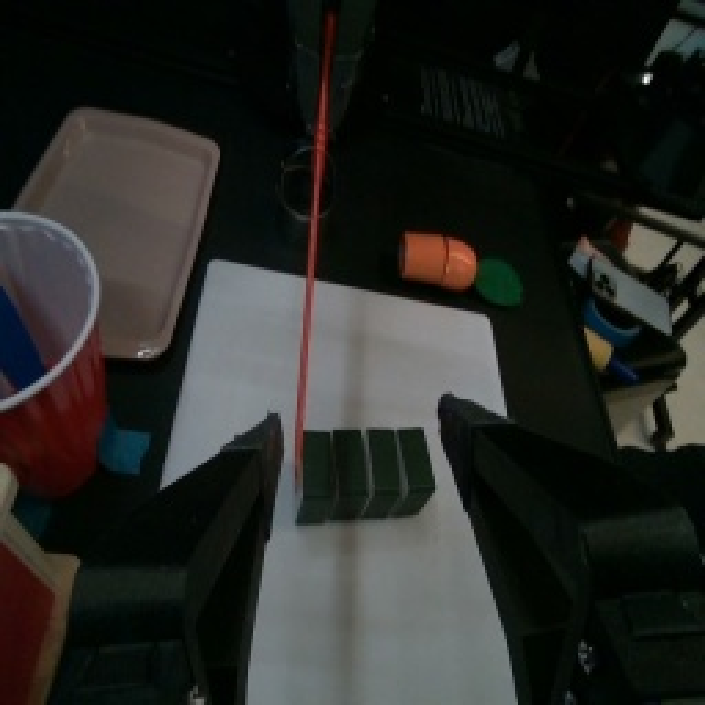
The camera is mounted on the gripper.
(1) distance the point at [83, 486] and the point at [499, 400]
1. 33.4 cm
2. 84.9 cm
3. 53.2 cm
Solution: 1.
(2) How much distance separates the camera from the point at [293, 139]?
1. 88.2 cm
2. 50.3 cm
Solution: 2.
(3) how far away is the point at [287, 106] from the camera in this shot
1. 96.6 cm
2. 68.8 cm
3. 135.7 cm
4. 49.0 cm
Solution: 4.
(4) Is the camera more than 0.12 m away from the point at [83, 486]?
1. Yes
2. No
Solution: 1.
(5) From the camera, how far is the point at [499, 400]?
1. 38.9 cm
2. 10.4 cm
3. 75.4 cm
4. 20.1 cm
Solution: 1.
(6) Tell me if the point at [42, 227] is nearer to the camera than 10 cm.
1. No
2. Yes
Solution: 1.
